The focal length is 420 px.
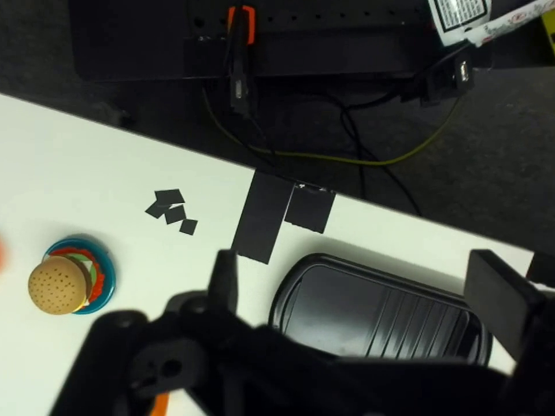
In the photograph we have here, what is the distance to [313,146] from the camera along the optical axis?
1270 millimetres

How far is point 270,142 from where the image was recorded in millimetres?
1279

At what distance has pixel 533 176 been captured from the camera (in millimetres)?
1258

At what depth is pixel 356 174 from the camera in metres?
1.279

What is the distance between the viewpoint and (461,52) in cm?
42.2

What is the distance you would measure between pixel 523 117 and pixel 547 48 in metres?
0.883

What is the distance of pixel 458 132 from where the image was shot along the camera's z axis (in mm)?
1246

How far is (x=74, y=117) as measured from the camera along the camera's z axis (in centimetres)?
50.6

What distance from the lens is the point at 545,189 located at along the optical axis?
4.143ft

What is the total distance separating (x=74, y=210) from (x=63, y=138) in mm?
89

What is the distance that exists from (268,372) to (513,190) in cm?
137.7

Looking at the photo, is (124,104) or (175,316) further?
(124,104)

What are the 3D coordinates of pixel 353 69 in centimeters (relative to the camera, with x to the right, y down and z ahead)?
(8.3, -15.2, 46.6)

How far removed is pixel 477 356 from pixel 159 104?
107.7cm

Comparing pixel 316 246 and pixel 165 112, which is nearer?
pixel 316 246

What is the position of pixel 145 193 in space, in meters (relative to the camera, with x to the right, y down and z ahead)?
(-0.161, -0.017, 0.515)

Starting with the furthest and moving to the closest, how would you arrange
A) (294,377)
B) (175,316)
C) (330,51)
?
(330,51)
(175,316)
(294,377)

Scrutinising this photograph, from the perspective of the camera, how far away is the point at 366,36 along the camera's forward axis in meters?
0.459

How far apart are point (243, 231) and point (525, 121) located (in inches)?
42.24

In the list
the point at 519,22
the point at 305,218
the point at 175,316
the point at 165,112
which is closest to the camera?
the point at 175,316

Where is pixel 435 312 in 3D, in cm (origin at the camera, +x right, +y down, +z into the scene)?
(18.8, 12.6, 51.2)

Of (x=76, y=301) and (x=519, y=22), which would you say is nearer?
(x=519, y=22)

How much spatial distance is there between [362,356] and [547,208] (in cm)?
103.3
